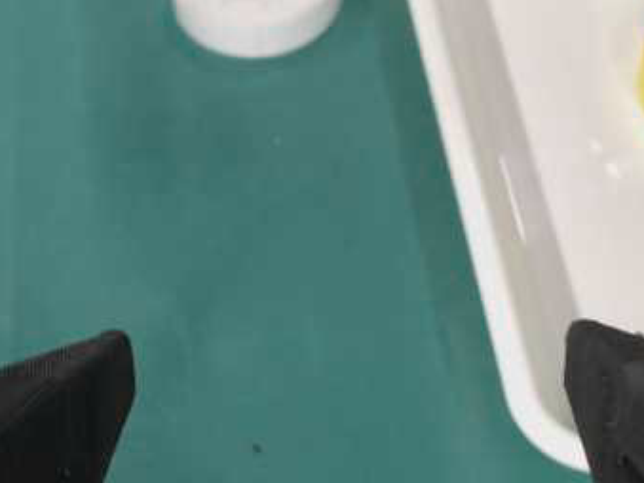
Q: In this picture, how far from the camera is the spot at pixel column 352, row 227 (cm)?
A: 48.0 cm.
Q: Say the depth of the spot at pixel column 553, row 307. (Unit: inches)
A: 17.8 in.
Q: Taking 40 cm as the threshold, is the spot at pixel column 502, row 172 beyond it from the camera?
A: Yep.
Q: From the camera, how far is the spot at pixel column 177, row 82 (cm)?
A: 52.5 cm.
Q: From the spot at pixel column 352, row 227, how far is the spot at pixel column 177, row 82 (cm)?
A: 10.5 cm.
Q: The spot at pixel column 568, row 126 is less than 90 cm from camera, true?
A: Yep.
